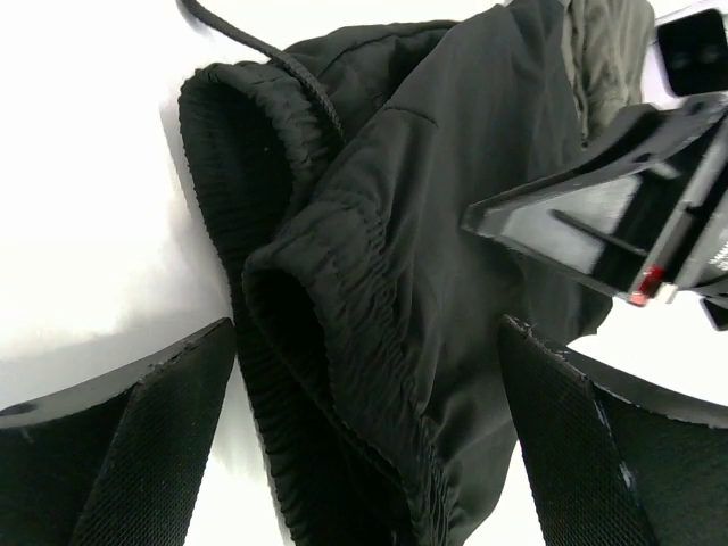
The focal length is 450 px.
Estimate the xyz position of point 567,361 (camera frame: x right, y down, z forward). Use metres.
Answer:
(0.047, 0.021, 0.104)

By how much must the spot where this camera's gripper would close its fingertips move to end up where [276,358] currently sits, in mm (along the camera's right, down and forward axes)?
(-29, 11, 1)

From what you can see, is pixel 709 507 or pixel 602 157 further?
pixel 602 157

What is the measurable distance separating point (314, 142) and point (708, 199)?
0.549ft

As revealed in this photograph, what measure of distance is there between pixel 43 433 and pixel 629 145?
0.772 ft

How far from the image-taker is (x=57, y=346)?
0.11m

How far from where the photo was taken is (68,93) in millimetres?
119

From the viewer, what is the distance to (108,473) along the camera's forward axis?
8.0cm

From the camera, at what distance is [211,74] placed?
14.2 cm

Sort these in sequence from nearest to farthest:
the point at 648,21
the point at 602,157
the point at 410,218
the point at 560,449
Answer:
1. the point at 560,449
2. the point at 410,218
3. the point at 602,157
4. the point at 648,21

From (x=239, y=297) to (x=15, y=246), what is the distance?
0.202 ft

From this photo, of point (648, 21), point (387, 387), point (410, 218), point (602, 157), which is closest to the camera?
point (387, 387)

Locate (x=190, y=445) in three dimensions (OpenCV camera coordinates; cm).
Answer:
(-4.7, 4.5, 11.6)

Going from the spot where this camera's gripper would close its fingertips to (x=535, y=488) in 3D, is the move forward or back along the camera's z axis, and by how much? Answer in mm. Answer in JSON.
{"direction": "back", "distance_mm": 32}

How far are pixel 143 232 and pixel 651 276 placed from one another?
0.21m

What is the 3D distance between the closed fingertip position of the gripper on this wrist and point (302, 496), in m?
0.06

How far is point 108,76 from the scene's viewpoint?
0.418 ft

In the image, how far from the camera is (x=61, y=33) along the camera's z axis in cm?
11.9

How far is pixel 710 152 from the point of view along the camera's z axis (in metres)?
0.17

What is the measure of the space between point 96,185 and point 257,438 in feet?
0.32

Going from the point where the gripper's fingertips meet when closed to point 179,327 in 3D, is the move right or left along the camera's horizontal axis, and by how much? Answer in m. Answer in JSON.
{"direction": "left", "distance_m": 0.057}

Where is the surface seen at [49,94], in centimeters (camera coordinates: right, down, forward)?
(-8.4, -4.7, 11.5)

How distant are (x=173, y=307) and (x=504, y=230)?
0.454 feet

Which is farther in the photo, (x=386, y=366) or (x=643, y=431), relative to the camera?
(x=386, y=366)

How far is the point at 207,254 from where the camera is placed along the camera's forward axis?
0.485 feet

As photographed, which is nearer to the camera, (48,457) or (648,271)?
(48,457)

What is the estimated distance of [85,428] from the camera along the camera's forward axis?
0.241 feet
